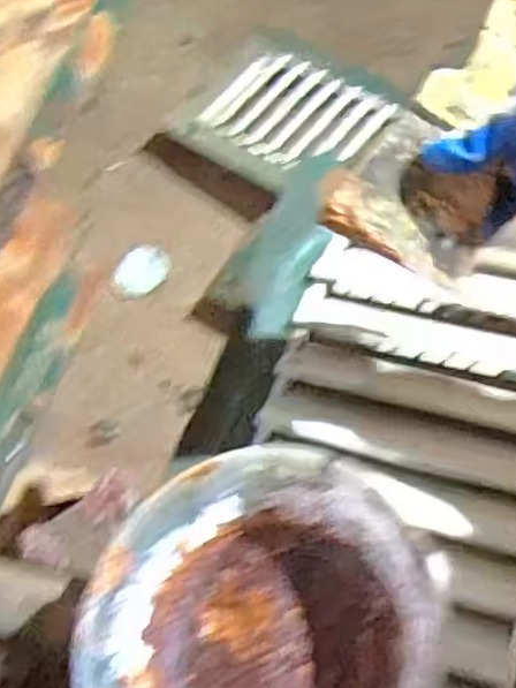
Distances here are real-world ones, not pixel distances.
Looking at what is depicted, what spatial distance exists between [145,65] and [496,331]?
1.352m

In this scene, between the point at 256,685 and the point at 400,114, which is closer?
the point at 256,685

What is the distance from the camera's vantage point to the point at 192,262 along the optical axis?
58.14 inches

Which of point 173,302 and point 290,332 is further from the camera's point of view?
point 173,302

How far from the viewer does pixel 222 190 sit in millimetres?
1519

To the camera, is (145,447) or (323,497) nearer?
(323,497)

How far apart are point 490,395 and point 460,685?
0.656 feet

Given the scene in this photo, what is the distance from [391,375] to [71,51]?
0.310 metres

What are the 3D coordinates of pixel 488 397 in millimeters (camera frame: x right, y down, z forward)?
(168, 38, 541)

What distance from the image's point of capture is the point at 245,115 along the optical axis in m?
1.475

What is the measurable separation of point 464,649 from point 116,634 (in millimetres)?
219

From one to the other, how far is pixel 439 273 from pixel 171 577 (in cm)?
26.5

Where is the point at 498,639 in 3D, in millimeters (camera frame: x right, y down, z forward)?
(153, 187, 462)

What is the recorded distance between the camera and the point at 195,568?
0.506 m

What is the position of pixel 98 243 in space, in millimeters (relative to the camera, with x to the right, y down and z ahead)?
(-306, -192, 1493)

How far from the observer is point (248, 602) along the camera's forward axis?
49.0cm

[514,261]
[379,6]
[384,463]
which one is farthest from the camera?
[379,6]

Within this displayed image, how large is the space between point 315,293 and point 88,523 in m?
0.832

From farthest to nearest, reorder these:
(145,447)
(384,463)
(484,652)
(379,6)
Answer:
(379,6) → (145,447) → (384,463) → (484,652)

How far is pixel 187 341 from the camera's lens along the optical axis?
4.611 ft

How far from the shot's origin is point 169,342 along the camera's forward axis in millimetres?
1398

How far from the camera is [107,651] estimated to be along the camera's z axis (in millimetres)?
455

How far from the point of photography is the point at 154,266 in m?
1.485
